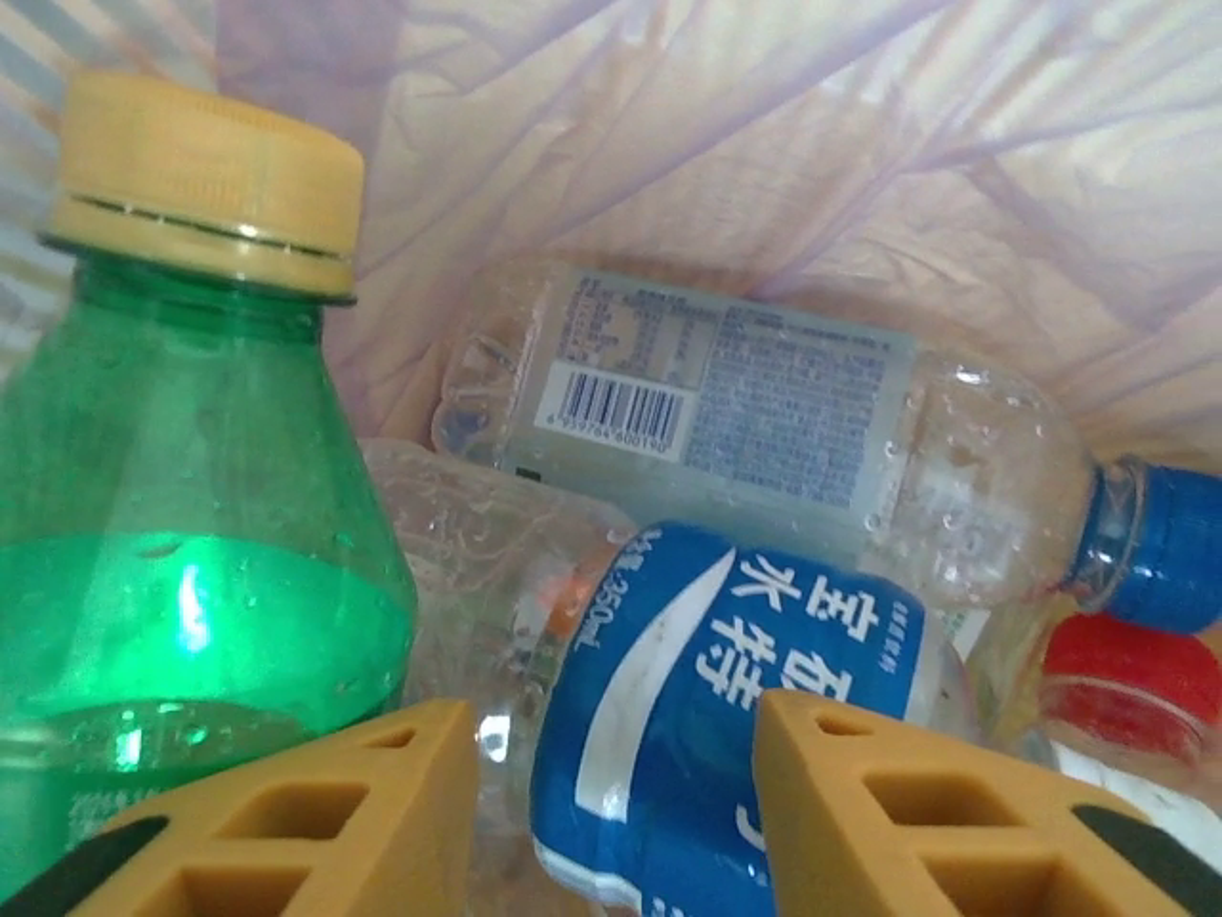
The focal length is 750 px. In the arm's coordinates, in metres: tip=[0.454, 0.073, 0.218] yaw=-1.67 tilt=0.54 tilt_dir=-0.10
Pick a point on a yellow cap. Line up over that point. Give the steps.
Yellow cap: pixel (207, 182)
Going straight down, the gripper lands at: (609, 707)
Gap right in the picture ~ -0.039 m
Gap up in the picture ~ 0.057 m
Picture right, in the arm's axes = (cos(yaw), sin(yaw)) = (cos(-1.67), sin(-1.67)) = (-0.099, -0.995)
Picture up, in the arm's axes = (-sin(yaw), cos(yaw)) = (0.995, -0.099)
Move = gap right * picture right + gap up * picture up = -0.039 * (-0.099, -0.995) + 0.057 * (0.995, -0.099) = (0.061, 0.033) m
Target = tip + move = (0.454, 0.073) + (0.061, 0.033) = (0.515, 0.106) m
Length of the move = sqrt(0.061**2 + 0.033**2) = 0.069 m
Already lined up (within 0.02 m)? 0.069 >= 0.02, so no
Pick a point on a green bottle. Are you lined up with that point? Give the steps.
Green bottle: pixel (193, 575)
Going straight down, the gripper lands at: (609, 707)
Gap right in the picture ~ -0.041 m
Gap up in the picture ~ 0.020 m
Picture right, in the arm's axes = (cos(yaw), sin(yaw)) = (cos(-1.67), sin(-1.67)) = (-0.099, -0.995)
Picture up, in the arm's axes = (-sin(yaw), cos(yaw)) = (0.995, -0.099)
Move = gap right * picture right + gap up * picture up = -0.041 * (-0.099, -0.995) + 0.020 * (0.995, -0.099) = (0.024, 0.039) m
Target = tip + move = (0.454, 0.073) + (0.024, 0.039) = (0.478, 0.112) m
Length of the move = sqrt(0.024**2 + 0.039**2) = 0.046 m
Lined up (within 0.02 m)? 0.046 >= 0.02, so no
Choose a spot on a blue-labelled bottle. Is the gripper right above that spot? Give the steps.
Blue-labelled bottle: pixel (707, 709)
Going straight down, the gripper lands at: (609, 707)
Gap right in the picture ~ 0.013 m
Gap up in the picture ~ 0.000 m
Picture right, in the arm's axes = (cos(yaw), sin(yaw)) = (cos(-1.67), sin(-1.67)) = (-0.099, -0.995)
Picture up, in the arm's axes = (-sin(yaw), cos(yaw)) = (0.995, -0.099)
Move = gap right * picture right + gap up * picture up = 0.013 * (-0.099, -0.995) + 0.000 * (0.995, -0.099) = (-0.001, -0.013) m
Target = tip + move = (0.454, 0.073) + (-0.001, -0.013) = (0.453, 0.060) m
Length of the move = sqrt((-0.001)**2 + (-0.013)**2) = 0.013 m
Lined up (within 0.02 m)? 0.013 < 0.02, so yes
